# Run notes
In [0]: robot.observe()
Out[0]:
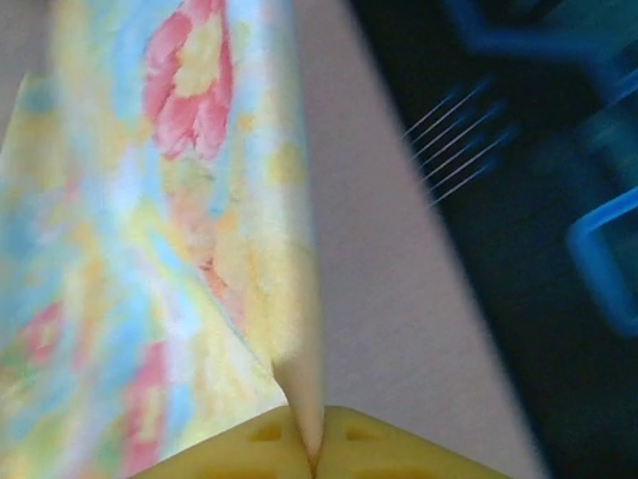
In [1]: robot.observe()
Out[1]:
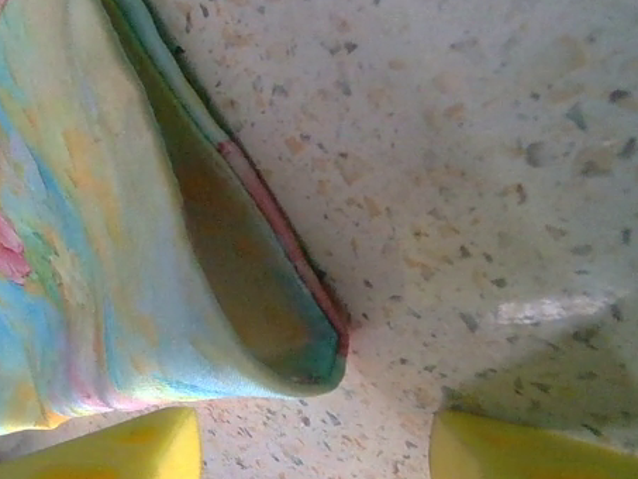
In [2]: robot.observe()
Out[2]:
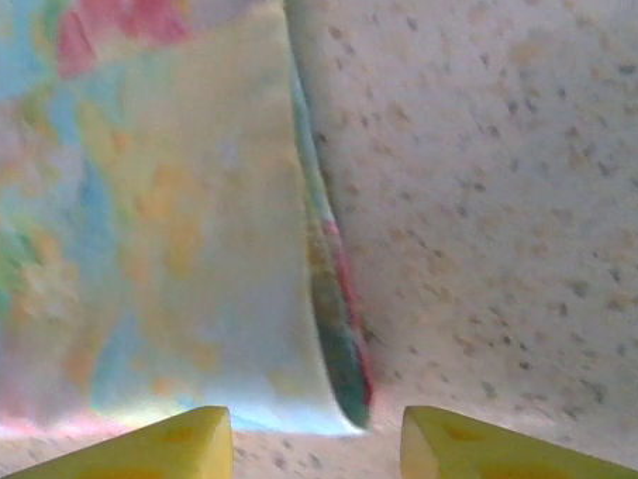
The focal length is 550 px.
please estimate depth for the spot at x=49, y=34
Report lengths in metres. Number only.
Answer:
0.136
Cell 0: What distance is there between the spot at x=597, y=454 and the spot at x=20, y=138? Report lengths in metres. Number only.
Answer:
0.636
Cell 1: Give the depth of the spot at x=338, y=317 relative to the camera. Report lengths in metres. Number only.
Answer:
0.093
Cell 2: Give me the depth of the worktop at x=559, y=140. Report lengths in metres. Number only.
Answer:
0.094
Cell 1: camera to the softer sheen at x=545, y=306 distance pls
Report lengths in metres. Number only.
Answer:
0.068
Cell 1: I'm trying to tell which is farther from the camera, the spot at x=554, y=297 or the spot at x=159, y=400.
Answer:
spot at x=159, y=400
